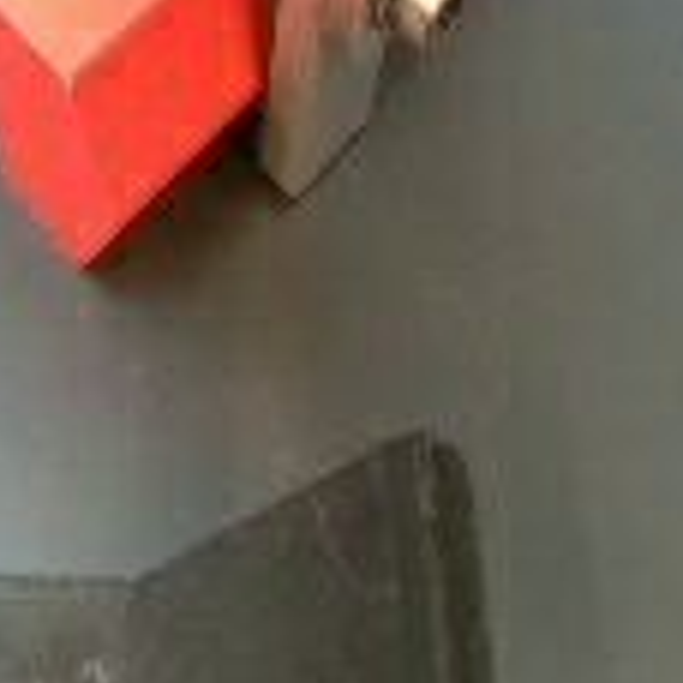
The point at (344, 374) has a depth from the camera of 13.0 cm.
The point at (608, 8) has a depth from the camera of 16.9 cm.
The point at (134, 452) has a depth from the camera of 12.0 cm.
The point at (236, 176) has a depth from the camera of 14.1 cm.
The point at (260, 344) has a depth from the camera of 13.0 cm.
The point at (506, 524) has a depth from the camera of 12.6 cm.
The scene depth at the point at (152, 608) is 10.1 cm.
The point at (236, 176) and the point at (134, 452) are 3.8 cm apart.
